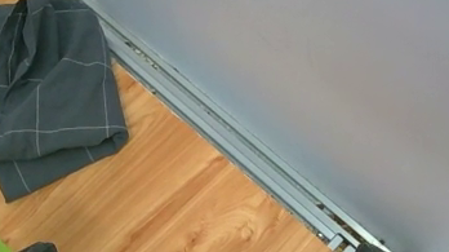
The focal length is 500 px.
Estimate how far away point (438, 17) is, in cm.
30.1
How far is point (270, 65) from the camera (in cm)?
50.6
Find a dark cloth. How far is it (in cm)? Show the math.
Pixel: (35, 82)
Endpoints: (11, 6), (66, 175)
Apparent span = √((66 − 11)² + (175 − 6)²) = 178 px
Real span ≈ 21.4 cm
Distance = focal length × real span / apparent span = 500 × 21.4 / 178 = 60.1 cm
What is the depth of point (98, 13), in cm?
76.0
